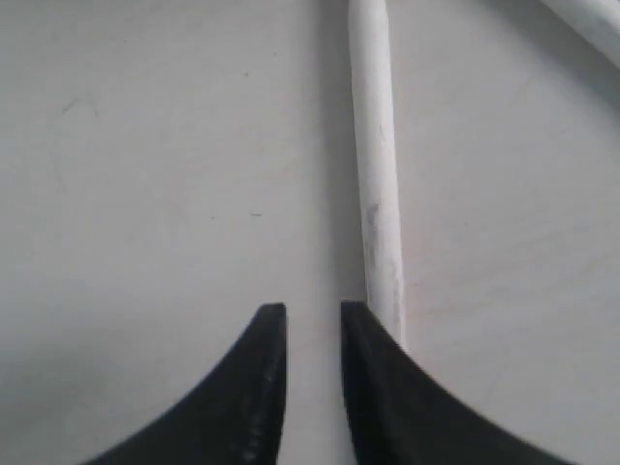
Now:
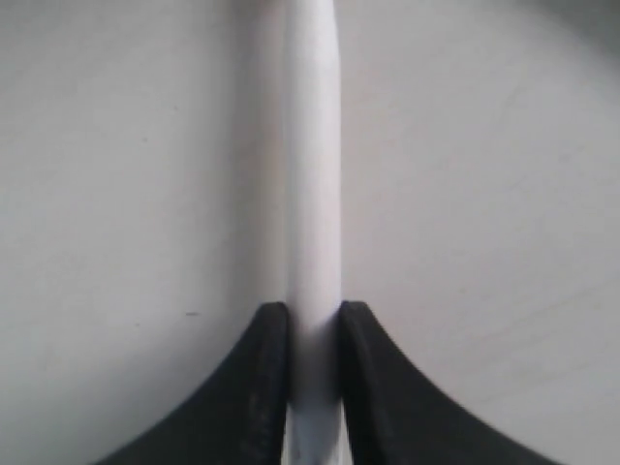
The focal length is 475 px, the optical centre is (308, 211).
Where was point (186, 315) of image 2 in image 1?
[249, 216]
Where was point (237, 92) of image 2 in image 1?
[319, 46]
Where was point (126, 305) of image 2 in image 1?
[202, 202]
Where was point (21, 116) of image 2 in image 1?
[141, 39]
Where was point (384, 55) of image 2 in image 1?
[437, 35]
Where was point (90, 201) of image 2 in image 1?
[187, 115]
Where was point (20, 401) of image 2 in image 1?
[102, 269]
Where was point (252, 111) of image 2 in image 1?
[328, 63]
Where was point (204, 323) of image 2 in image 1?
[262, 224]
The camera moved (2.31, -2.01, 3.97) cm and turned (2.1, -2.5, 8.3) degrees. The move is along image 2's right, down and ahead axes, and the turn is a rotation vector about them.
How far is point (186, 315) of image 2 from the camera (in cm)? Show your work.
Same point in image 1: (249, 216)
Lens distortion: small
With the camera's turn undone = (249, 216) rotated by (-2.1, 2.5, -8.3) degrees = (272, 240)
Parallax in x = 272 - 186 = 86 px
Pixels from centre = 272 - 308 = -36 px
Depth = (focal length × move right - pixels from centre × move ahead) / parallax = (475 × 2.31 - (-36) × 3.97) / 86 = (1097.25 - (-142.92)) / 86 = 1240.17 / 86 = 14.4 cm
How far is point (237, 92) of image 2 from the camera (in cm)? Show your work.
Same point in image 1: (319, 46)
Lens distortion: small
With the camera's turn undone = (319, 46) rotated by (-2.1, 2.5, -8.3) degrees = (317, 64)
Parallax in x = 317 - 237 = 80 px
Pixels from centre = 317 - 308 = 9 px
Depth = (focal length × move right - pixels from centre × move ahead) / parallax = (475 × 2.31 - 9 × 3.97) / 80 = (1097.25 - 35.73) / 80 = 1061.52 / 80 = 13.3 cm
